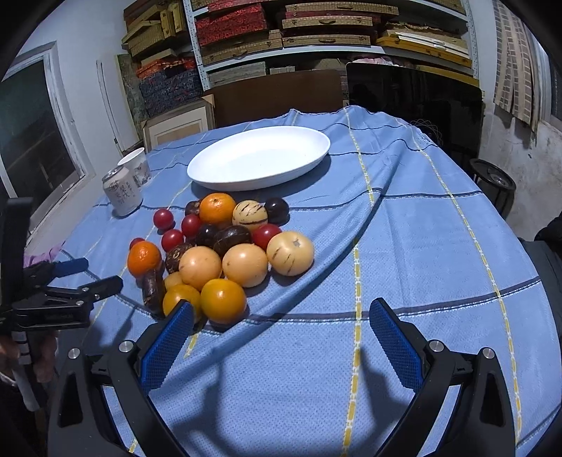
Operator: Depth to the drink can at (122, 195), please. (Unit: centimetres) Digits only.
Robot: 31.5
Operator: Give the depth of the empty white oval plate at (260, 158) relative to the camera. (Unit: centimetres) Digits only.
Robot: 39.1
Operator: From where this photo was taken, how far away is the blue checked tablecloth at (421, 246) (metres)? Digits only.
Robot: 0.195
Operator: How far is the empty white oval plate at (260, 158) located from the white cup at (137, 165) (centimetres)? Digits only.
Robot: 27.5
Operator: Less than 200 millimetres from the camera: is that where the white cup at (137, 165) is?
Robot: no
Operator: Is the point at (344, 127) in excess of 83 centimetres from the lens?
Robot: no
